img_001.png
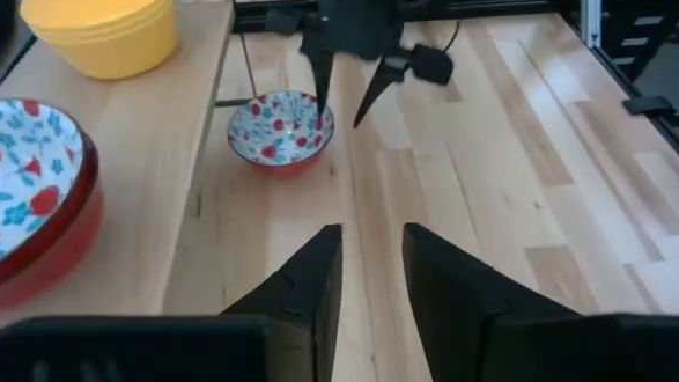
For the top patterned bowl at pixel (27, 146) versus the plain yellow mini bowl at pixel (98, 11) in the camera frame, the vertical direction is down.
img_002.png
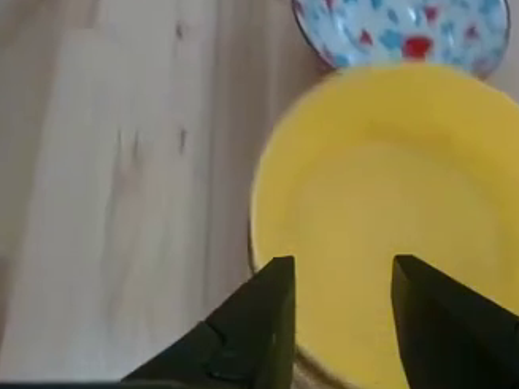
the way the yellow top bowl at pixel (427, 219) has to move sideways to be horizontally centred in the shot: left.
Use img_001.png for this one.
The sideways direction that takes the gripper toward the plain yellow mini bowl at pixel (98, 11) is left.
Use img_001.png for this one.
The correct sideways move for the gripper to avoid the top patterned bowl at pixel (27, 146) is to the right.
